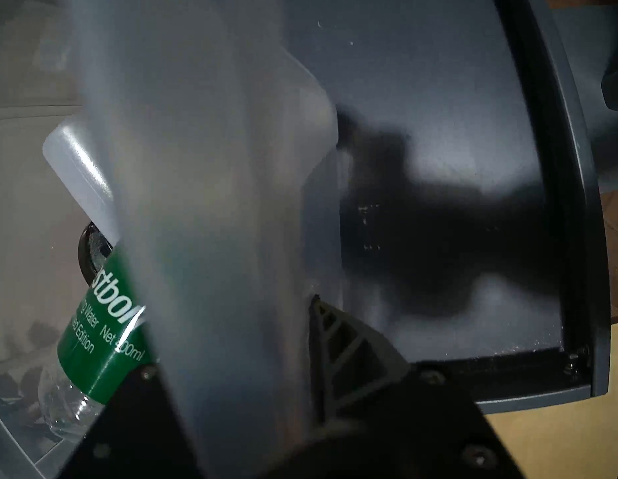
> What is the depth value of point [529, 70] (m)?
Around 0.210 m.
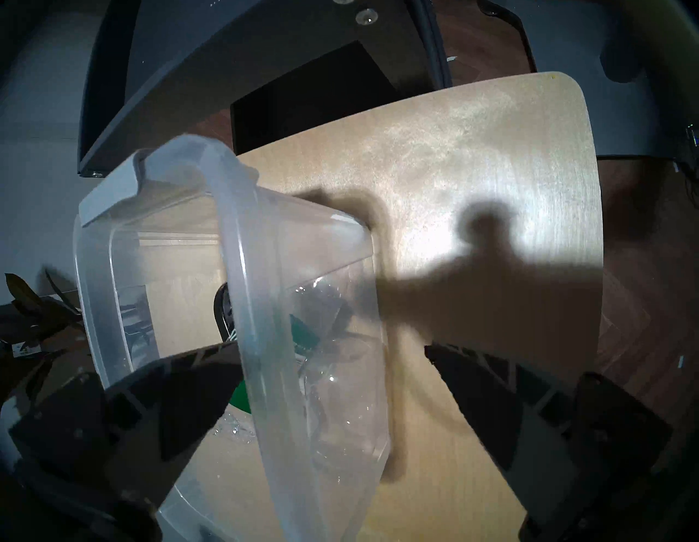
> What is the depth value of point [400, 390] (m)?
Around 0.238 m.
